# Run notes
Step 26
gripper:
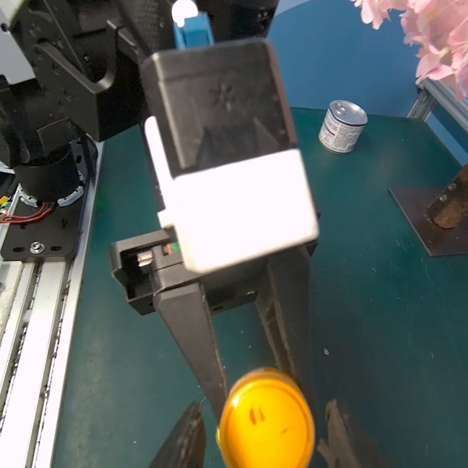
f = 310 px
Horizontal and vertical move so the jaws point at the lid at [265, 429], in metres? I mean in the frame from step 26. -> 0.001 m to the right; 0.008 m down.
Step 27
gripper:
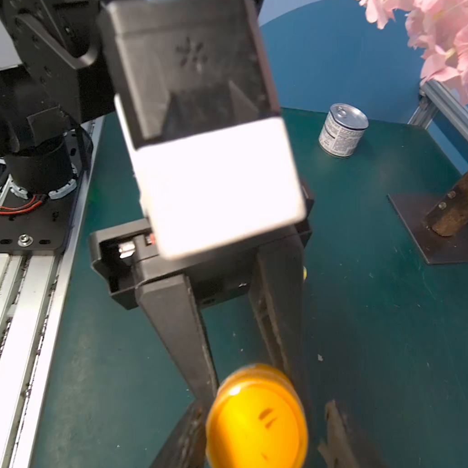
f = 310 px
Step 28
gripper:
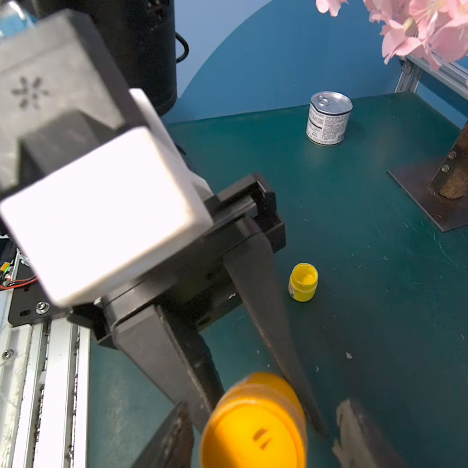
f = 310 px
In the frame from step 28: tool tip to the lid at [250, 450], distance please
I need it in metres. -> 0.008 m.
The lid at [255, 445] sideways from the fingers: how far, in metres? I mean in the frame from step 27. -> 0.002 m to the left.
